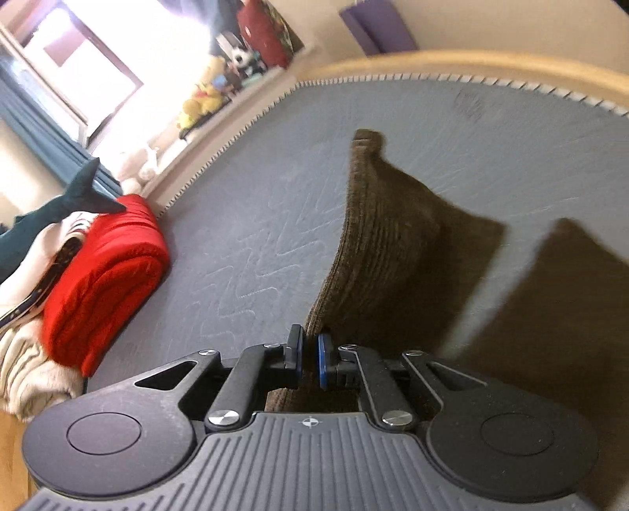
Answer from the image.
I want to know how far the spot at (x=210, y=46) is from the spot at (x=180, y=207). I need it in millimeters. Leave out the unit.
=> 931
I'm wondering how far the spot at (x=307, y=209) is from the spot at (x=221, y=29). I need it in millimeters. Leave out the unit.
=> 1359
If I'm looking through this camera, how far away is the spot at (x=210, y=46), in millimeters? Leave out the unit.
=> 1157
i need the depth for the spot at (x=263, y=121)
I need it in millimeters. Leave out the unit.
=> 1069
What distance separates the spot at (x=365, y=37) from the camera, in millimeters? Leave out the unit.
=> 787
